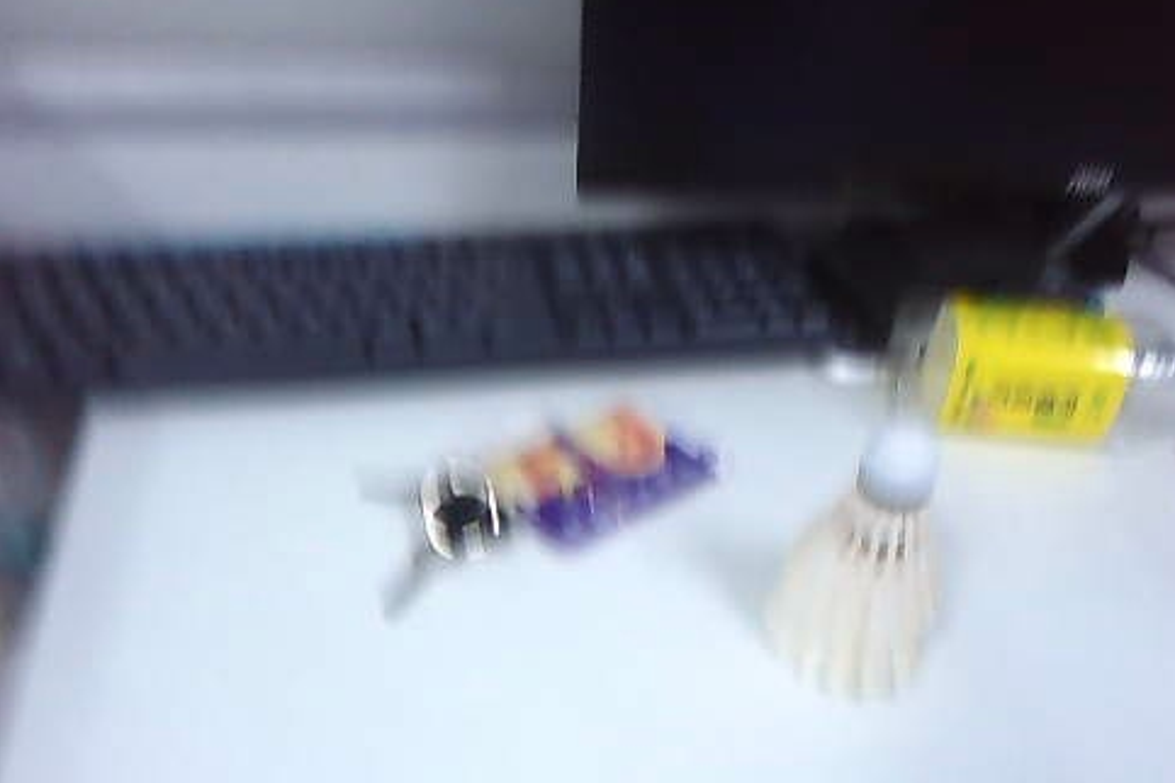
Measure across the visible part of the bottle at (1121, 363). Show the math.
Physical size ≈ 5.6 cm
Opposite edges: (1115, 436), (1125, 319)
Size in the image = √((1125 − 1115)² + (436 − 319)²) = 117 px
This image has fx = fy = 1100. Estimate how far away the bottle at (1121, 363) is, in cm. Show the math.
Distance from the camera = focal length × physical size / size in the image = 1100 × 5.6 / 117 = 52.6 cm
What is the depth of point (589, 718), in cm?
41.0
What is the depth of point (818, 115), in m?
0.537
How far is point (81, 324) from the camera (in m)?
0.535
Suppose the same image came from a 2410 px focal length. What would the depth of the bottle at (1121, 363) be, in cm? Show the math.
Distance from the camera = focal length × physical size / size in the image = 2410 × 5.6 / 117 = 115.4 cm
